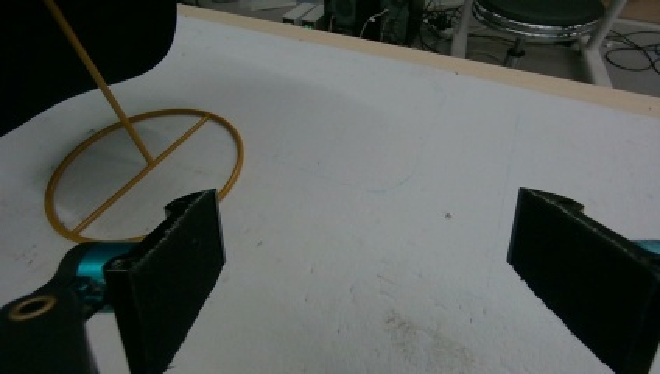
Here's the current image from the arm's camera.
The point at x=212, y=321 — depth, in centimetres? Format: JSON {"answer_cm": 20.2}
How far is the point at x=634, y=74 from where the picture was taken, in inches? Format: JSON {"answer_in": 59.0}
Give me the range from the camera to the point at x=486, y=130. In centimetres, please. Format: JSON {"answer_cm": 31.0}
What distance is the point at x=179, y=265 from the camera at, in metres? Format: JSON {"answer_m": 0.072}
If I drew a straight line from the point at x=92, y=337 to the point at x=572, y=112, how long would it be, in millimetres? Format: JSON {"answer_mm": 425}
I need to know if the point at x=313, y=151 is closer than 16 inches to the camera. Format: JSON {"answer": true}
